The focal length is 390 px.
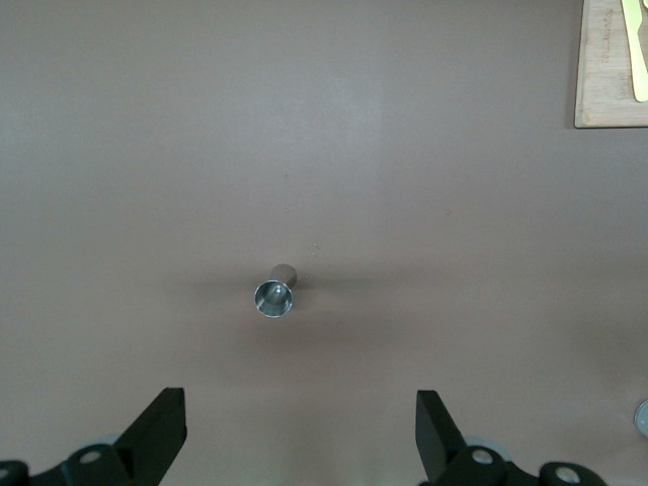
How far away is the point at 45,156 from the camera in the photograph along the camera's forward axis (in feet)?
1.85

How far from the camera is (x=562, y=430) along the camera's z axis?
65.9 cm

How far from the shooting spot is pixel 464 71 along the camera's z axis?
55.0 centimetres

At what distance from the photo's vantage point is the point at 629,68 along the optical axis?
535mm

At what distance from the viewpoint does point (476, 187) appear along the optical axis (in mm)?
581

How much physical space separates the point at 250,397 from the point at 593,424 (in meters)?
0.58

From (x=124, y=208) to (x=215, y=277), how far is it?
16.9cm

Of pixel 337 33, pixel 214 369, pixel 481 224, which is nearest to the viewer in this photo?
pixel 337 33

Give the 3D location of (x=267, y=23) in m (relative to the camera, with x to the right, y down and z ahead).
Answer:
(-0.082, -0.307, 0.535)

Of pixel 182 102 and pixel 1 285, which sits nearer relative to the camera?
pixel 182 102

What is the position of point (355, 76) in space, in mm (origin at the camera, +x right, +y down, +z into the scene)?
(39, -240, 549)

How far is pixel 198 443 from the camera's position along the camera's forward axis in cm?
65.5

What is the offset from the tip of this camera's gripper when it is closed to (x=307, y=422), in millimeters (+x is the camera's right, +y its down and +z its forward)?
(-24, 229, 485)

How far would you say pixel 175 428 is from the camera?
140 millimetres

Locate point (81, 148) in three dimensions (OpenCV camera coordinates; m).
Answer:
(-0.356, -0.143, 0.563)

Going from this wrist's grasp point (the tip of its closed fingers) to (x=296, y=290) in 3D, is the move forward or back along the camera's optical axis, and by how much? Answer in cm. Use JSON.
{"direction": "forward", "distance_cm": 44.2}

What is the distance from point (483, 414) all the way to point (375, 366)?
0.20 metres

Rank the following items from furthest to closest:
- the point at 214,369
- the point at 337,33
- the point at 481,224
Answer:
the point at 214,369 > the point at 481,224 > the point at 337,33

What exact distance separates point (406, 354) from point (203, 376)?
330 millimetres

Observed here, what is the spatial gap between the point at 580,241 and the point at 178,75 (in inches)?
25.32

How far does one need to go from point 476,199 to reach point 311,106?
278 millimetres

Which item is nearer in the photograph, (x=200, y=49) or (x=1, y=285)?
(x=200, y=49)

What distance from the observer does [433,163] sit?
574 millimetres

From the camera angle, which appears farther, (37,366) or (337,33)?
(37,366)

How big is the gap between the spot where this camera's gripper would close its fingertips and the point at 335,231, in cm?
43.5

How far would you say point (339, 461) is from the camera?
2.179 feet

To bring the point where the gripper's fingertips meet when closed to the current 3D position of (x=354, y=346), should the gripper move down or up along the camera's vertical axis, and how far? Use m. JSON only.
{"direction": "down", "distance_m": 0.096}
